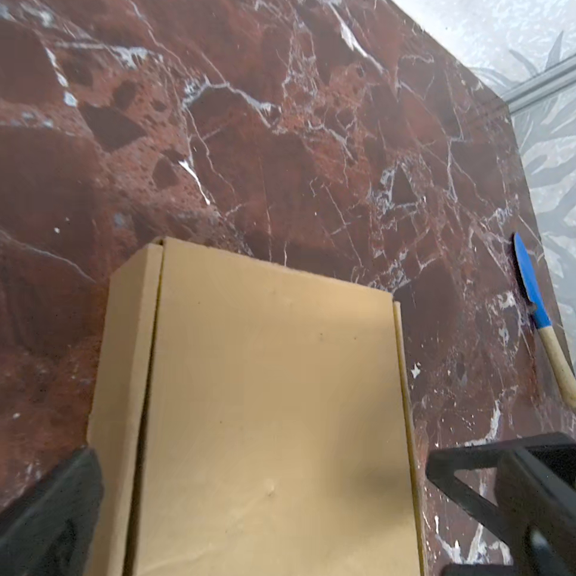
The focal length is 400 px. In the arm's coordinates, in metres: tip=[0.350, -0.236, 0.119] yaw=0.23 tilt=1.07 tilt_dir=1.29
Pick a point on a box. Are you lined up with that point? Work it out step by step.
Box: at (247, 434)
Going straight down, the gripper lands at: (172, 461)
Error right in the picture ~ 0.030 m
Error up in the picture ~ 0.007 m
Picture right, in the arm's axes = (cos(yaw), sin(yaw)) = (cos(0.23), sin(0.23)) = (0.974, 0.228)
Picture up, in the arm's axes = (-sin(yaw), cos(yaw)) = (-0.228, 0.974)
Move = error right * picture right + error up * picture up = 0.030 * (0.974, 0.228) + 0.007 * (-0.228, 0.974) = (0.028, 0.014) m
Goal = tip + move = (0.350, -0.236) + (0.028, 0.014) = (0.378, -0.222) m
Distance to move = sqrt(0.028**2 + 0.014**2) = 0.031 m
Lined up (within 0.02 m)? 0.031 >= 0.02, so no
